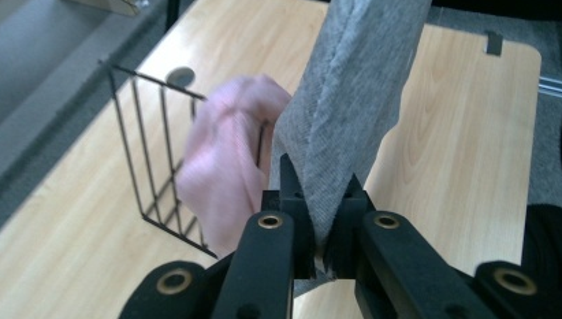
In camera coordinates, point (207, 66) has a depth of 0.492m.
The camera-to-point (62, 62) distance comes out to 1.390m.
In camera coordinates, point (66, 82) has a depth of 1.327m.
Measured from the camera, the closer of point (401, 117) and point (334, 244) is point (334, 244).
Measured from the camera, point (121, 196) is 0.399m away.
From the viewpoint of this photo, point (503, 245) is 0.328m away.
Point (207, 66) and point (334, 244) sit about 0.466m from each other.
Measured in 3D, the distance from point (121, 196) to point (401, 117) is 0.399m.
